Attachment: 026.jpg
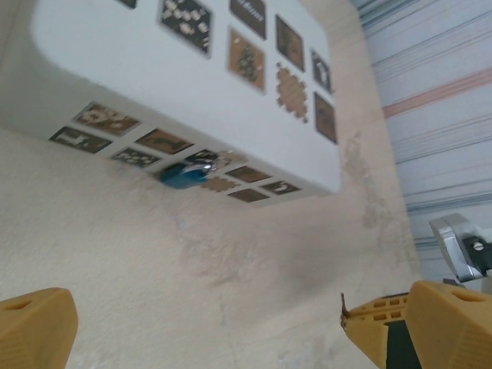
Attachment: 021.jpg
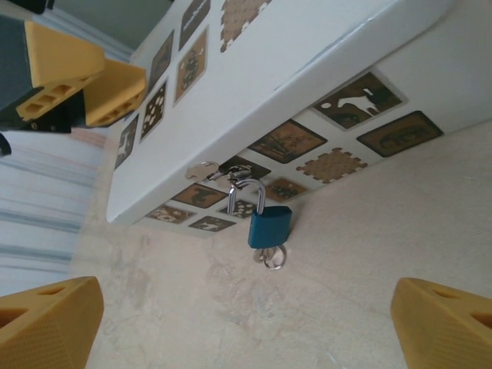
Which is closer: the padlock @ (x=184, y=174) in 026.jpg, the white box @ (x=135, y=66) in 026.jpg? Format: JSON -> {"estimate": "white box"}
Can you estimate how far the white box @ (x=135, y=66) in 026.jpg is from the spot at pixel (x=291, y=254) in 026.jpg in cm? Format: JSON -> {"estimate_cm": 26.0}
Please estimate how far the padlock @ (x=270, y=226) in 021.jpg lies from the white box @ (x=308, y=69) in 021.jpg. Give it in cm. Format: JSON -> {"estimate_cm": 10.4}
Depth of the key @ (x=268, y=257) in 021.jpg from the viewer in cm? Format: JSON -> {"estimate_cm": 20.4}
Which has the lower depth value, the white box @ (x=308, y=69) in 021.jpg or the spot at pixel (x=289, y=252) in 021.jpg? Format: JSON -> {"estimate": "white box @ (x=308, y=69) in 021.jpg"}
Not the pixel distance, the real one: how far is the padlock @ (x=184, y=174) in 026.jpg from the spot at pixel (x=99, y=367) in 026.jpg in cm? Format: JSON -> {"estimate_cm": 12.6}
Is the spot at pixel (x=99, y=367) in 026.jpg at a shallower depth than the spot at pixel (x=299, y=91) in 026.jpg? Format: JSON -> {"estimate": true}
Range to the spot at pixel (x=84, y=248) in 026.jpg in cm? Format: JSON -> {"estimate_cm": 20.1}
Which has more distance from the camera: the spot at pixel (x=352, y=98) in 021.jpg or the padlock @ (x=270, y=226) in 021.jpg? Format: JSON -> {"estimate": "padlock @ (x=270, y=226) in 021.jpg"}
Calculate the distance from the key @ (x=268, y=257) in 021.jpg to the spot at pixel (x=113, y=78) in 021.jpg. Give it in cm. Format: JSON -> {"estimate_cm": 17.6}
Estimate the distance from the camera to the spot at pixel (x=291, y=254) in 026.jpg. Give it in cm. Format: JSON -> {"estimate_cm": 35.7}
